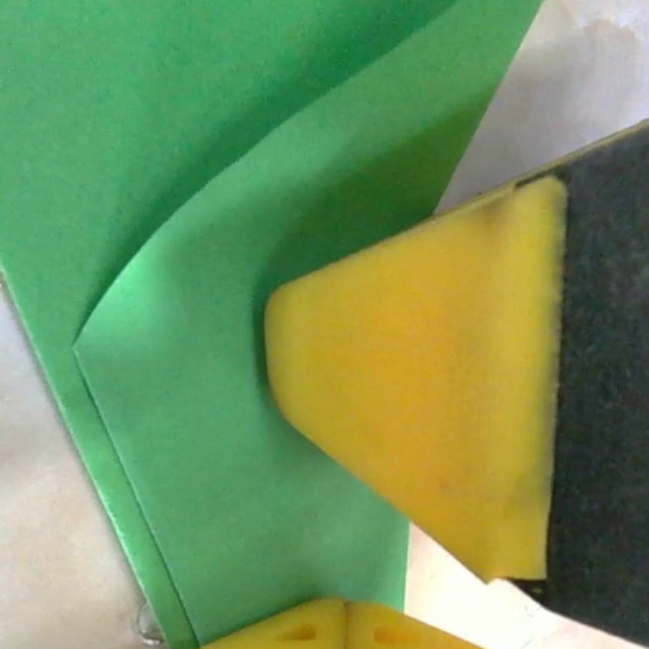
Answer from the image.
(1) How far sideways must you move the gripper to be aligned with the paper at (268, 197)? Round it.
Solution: left by 0.01 m
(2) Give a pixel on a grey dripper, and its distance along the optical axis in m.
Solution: This image doesn't seem to have a grey dripper in it.
